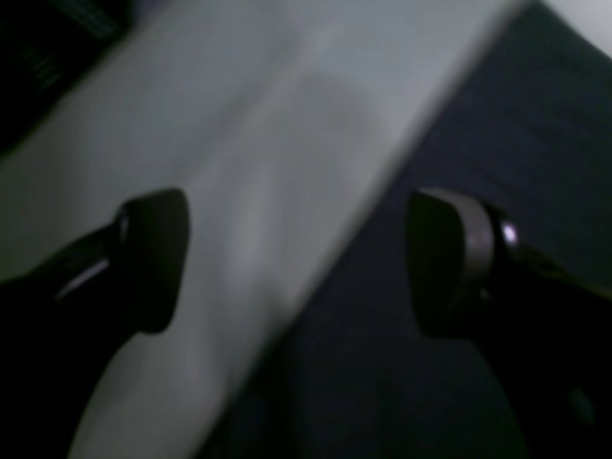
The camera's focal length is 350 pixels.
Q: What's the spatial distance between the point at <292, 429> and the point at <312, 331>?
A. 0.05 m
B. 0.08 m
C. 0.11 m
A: A
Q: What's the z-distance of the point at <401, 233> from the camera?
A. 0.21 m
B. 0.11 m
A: A
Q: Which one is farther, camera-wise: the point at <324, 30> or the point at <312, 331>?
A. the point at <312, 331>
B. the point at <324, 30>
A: B
